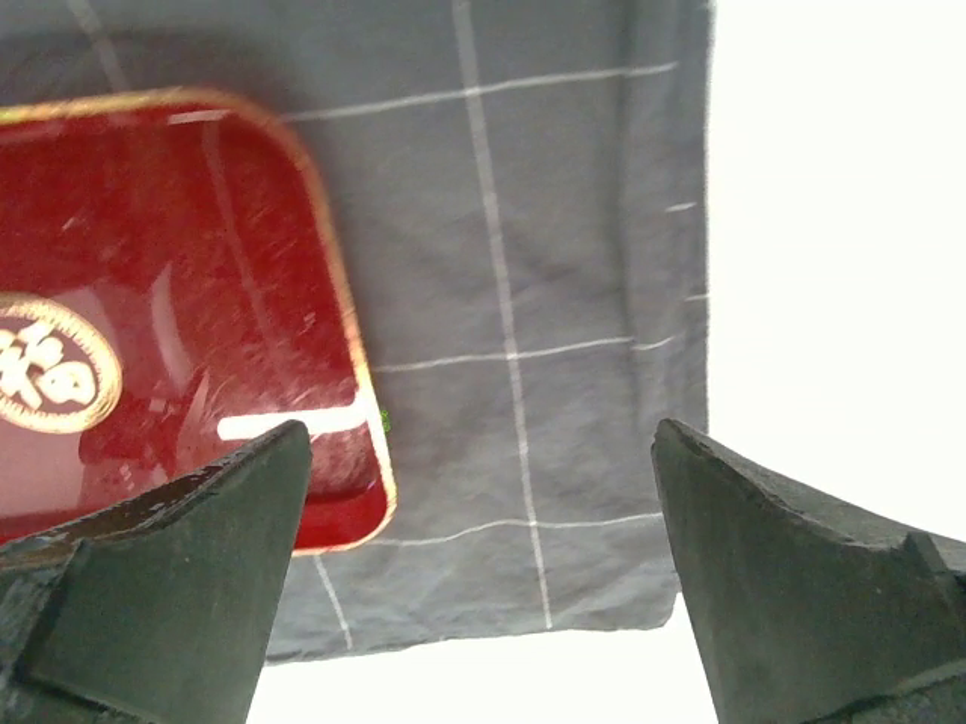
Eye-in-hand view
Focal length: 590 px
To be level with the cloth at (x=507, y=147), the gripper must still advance 8 cm.
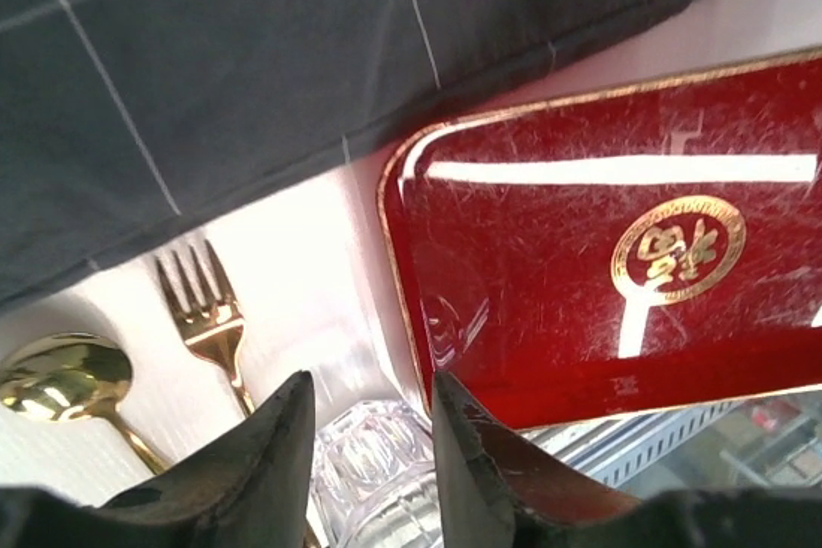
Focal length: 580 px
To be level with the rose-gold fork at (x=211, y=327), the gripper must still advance 6 cm.
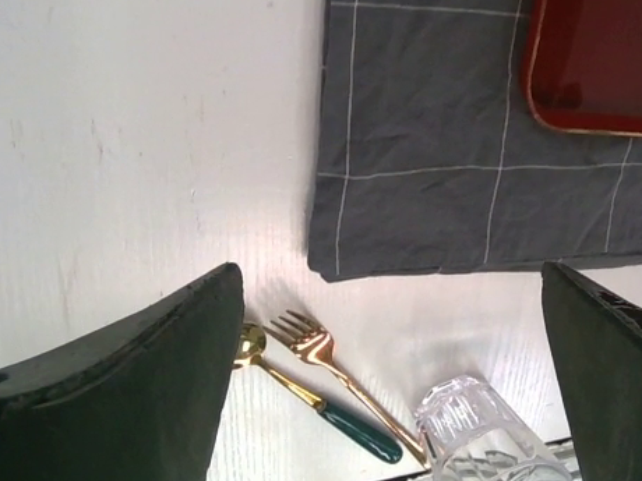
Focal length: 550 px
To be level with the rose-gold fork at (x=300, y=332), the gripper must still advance 7 cm.
